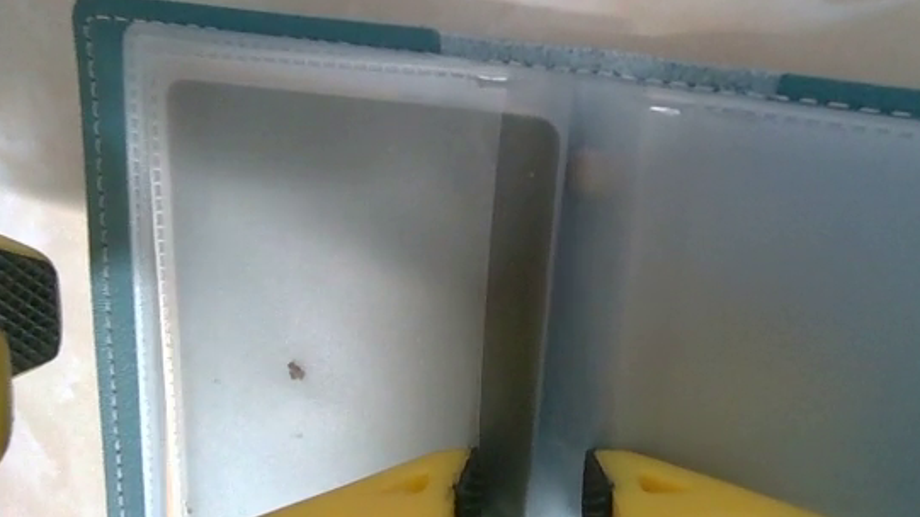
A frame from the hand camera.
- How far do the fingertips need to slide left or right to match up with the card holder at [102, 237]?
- left by 70 millimeters
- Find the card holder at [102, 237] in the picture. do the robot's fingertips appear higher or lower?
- lower
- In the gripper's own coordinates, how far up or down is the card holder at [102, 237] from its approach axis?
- up by 24 millimeters
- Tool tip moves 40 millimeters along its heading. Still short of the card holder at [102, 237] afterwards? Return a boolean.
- false
